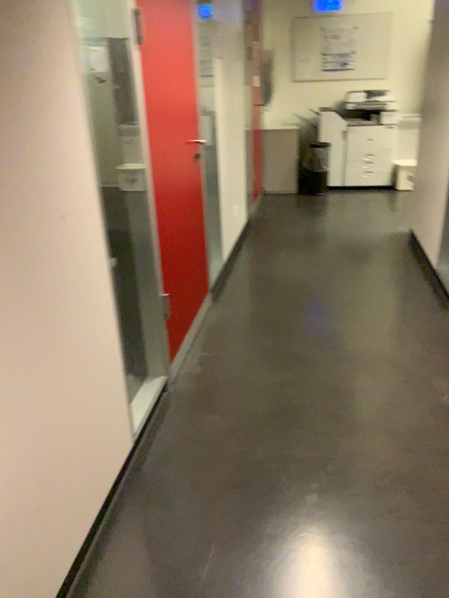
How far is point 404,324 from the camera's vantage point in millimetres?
2889

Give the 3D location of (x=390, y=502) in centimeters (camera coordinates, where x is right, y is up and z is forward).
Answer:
(58, -73, 171)

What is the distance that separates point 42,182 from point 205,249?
2.13 m

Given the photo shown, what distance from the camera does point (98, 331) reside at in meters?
1.65

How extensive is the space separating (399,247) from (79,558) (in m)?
3.44

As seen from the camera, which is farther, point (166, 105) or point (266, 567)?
point (166, 105)

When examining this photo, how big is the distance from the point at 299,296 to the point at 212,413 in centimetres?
133

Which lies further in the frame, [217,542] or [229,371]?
[229,371]

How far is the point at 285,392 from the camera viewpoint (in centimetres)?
234

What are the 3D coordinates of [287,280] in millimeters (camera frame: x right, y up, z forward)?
(465, 88, 3582)

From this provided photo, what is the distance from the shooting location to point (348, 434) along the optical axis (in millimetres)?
2041

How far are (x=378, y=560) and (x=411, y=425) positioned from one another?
27.2 inches

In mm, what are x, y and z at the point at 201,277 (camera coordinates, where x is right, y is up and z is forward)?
(-146, 94, 3217)

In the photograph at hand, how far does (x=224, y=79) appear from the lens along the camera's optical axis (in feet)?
13.1

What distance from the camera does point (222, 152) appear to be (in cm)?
396

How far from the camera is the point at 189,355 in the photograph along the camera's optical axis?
2.69 m

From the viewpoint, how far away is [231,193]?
4344mm

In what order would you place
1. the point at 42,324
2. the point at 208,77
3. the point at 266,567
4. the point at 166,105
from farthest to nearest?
the point at 208,77 → the point at 166,105 → the point at 266,567 → the point at 42,324

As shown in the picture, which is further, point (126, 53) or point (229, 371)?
point (229, 371)

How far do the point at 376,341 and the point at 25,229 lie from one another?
2.08 m

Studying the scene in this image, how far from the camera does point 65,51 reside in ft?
4.50

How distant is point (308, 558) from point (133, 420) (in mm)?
911

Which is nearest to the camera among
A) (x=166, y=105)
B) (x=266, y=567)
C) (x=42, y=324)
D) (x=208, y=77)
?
(x=42, y=324)
